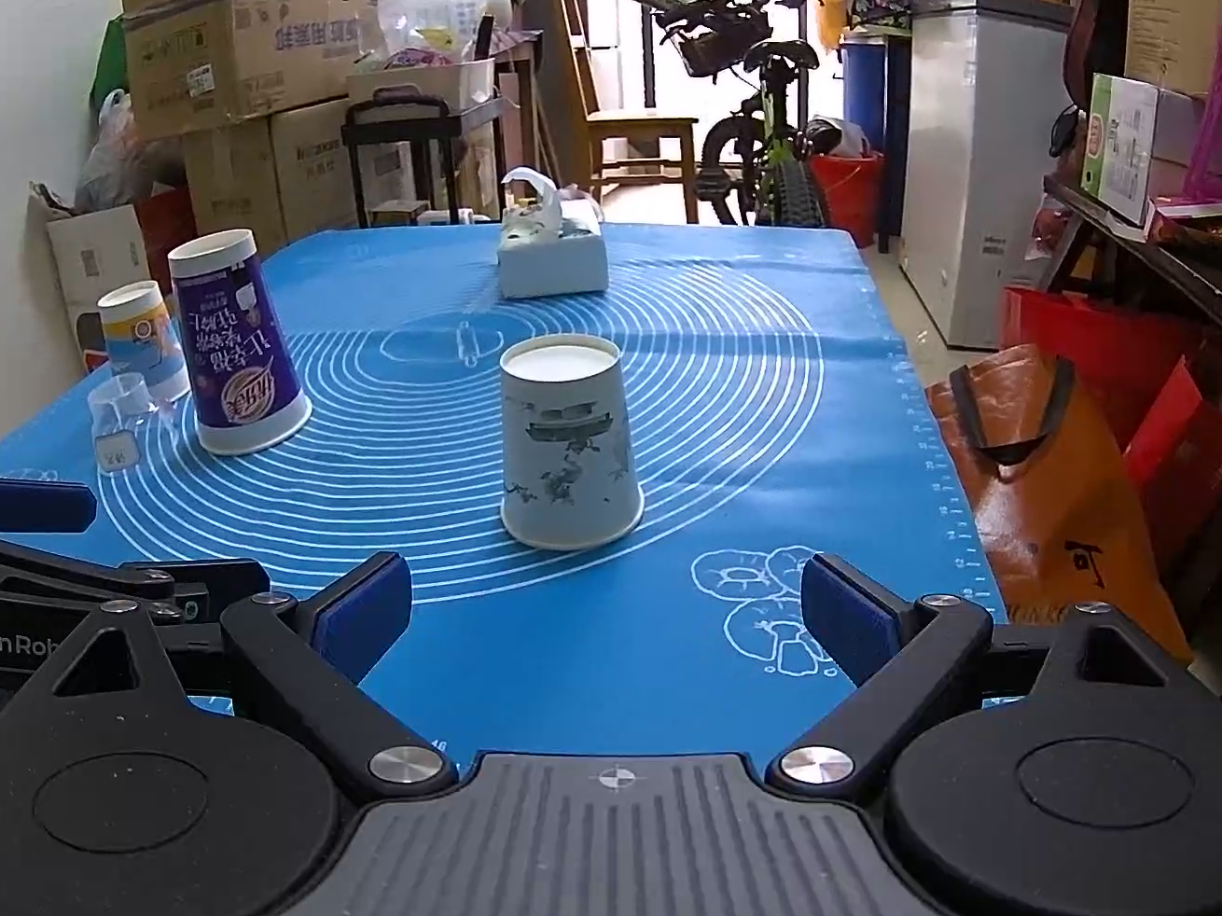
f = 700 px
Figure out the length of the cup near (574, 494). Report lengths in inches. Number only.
3.7

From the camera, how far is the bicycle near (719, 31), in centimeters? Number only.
144.9

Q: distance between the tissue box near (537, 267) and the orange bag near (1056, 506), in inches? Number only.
21.2

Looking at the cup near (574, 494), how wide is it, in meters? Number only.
0.053

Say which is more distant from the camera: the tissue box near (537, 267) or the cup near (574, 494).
tissue box

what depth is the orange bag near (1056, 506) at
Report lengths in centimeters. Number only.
58.3

